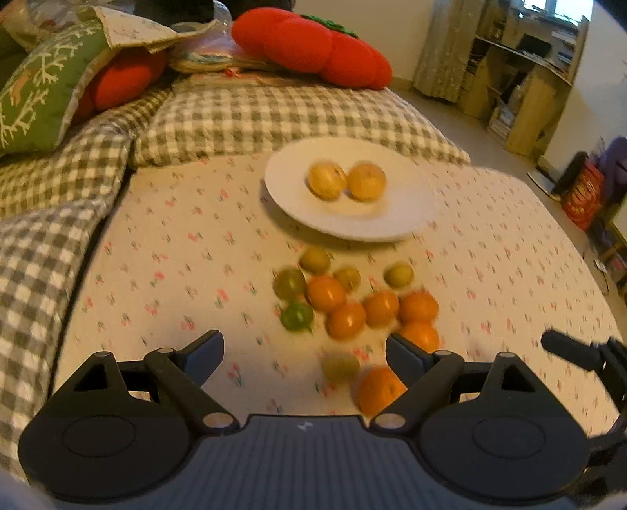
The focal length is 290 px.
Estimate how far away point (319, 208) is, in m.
0.341
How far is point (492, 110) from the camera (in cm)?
177.5
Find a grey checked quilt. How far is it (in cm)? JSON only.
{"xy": [201, 122], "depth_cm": 38.1}
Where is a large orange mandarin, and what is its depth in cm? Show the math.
Pixel: (325, 291)
Endpoints: (317, 276), (334, 309)
Size in the image = √((334 − 317)² + (309 − 276)²) = 37 px
Real size ≈ 3.3 cm
Distance from the camera = focal length × real size ÷ size in the image = 290 × 3.3 ÷ 37 = 25.9 cm
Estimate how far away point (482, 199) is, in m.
0.428
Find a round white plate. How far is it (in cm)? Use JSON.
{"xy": [408, 206], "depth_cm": 33.5}
